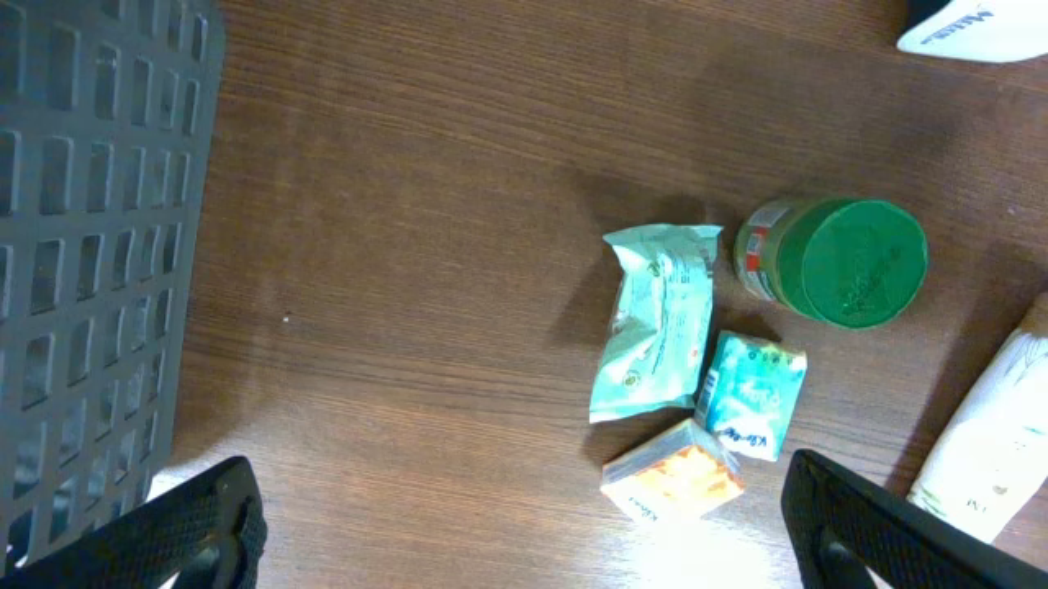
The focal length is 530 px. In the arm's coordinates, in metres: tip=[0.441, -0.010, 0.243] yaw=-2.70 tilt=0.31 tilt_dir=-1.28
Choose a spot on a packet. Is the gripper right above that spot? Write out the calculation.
Packet: at (645, 382)
Spot straight below the gripper: (505, 289)
Error right in the picture ≈ 0.084 m
Error up in the picture ≈ -0.050 m
Picture right, in the arm's axes = (cos(yaw), sin(yaw)) = (cos(-2.70), sin(-2.70)) = (-0.904, -0.427)
Picture up, in the arm's axes = (-sin(yaw), cos(yaw)) = (0.427, -0.904)
Move = error right × picture right + error up × picture up = 0.084 × (-0.904, -0.427) + (-0.050) × (0.427, -0.904) = (-0.097, 0.009) m
Target = tip + move = (0.441, -0.010) + (-0.097, 0.009) = (0.344, -0.001) m
Length of the move = √((-0.097)² + 0.009²) = 0.097 m
Lined up (within 0.02 m)? 0.097 ≥ 0.02, so no
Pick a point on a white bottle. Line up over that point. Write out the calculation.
White bottle: at (984, 472)
Spot straight below the gripper: (505, 289)
Error right in the picture ≈ 0.327 m
Error up in the picture ≈ -0.120 m
Picture right, in the arm's axes = (cos(yaw), sin(yaw)) = (cos(-2.70), sin(-2.70)) = (-0.904, -0.427)
Picture up, in the arm's axes = (-sin(yaw), cos(yaw)) = (0.427, -0.904)
Move = error right × picture right + error up × picture up = 0.327 × (-0.904, -0.427) + (-0.120) × (0.427, -0.904) = (-0.347, -0.031) m
Target = tip + move = (0.441, -0.010) + (-0.347, -0.031) = (0.094, -0.041) m
Length of the move = √((-0.347)² + (-0.031)²) = 0.348 m
Lined up to begin with (within 0.02 m)? 0.348 ≥ 0.02, so no
